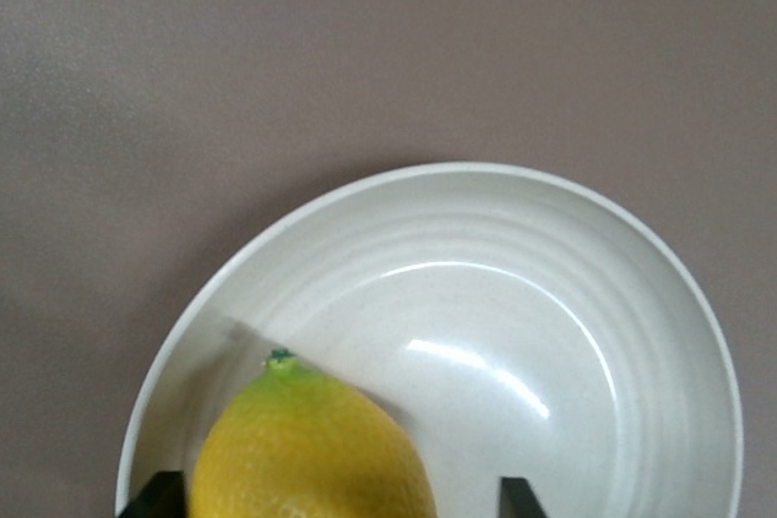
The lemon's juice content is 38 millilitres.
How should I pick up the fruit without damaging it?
Grip its sides gently, without squeezing
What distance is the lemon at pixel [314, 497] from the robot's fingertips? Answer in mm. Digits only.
47
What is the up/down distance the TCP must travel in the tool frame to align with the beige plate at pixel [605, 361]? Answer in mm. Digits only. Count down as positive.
-37
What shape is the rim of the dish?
Round
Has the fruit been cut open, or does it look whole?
It looks whole
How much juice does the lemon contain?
38 millilitres
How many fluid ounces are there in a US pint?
There are 16 US fluid ounces in a US pint.
